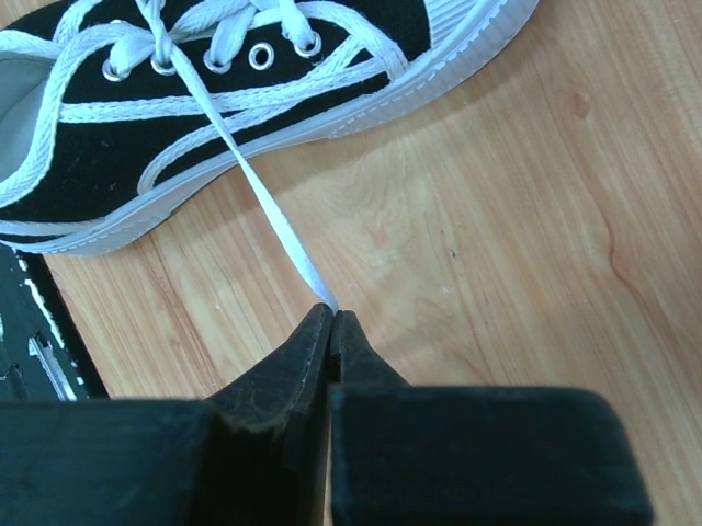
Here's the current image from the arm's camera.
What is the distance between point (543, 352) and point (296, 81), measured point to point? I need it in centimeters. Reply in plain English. I get 13.7 cm.
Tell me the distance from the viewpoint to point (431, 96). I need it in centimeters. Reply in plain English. The depth is 17.4 cm.
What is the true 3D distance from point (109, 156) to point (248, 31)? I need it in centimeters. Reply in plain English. Just about 6.0 cm.
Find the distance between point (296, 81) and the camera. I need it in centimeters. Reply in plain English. I'd say 14.7 cm.
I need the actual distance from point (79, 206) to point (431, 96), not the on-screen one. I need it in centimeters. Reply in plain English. Straight line: 13.2 cm.
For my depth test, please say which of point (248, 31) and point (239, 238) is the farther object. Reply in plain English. Point (239, 238) is farther.
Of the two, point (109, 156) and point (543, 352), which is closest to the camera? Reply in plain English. I'd say point (109, 156).
